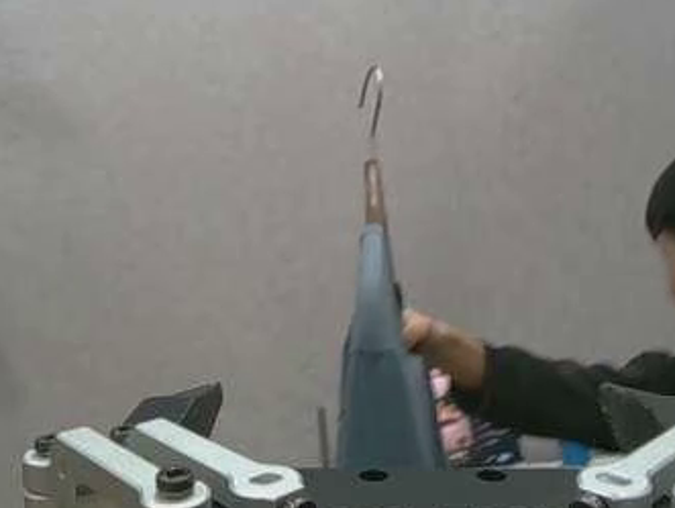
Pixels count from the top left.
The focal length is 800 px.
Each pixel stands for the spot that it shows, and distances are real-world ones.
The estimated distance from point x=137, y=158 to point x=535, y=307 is 97.9 cm.
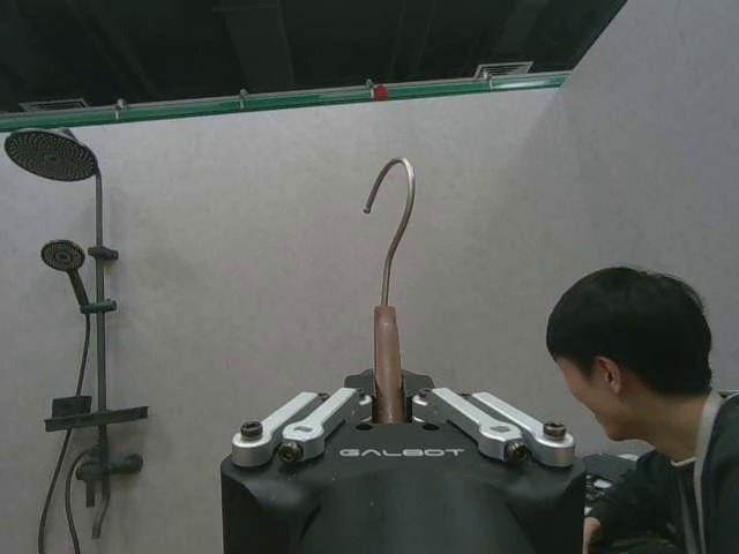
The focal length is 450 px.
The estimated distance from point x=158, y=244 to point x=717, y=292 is 176.7 cm.
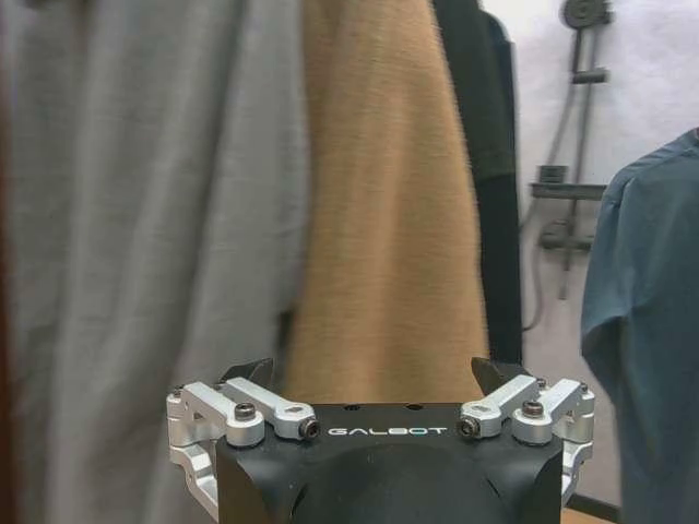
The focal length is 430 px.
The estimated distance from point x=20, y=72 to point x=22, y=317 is 15.2 cm.
